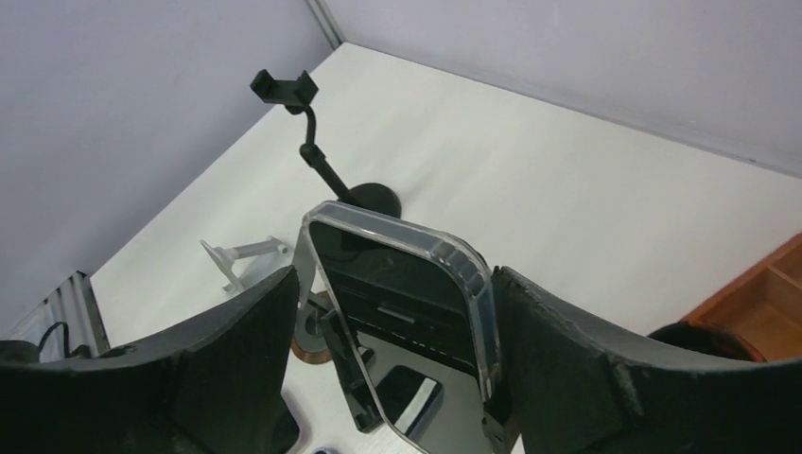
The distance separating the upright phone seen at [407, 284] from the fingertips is 22 millimetres.
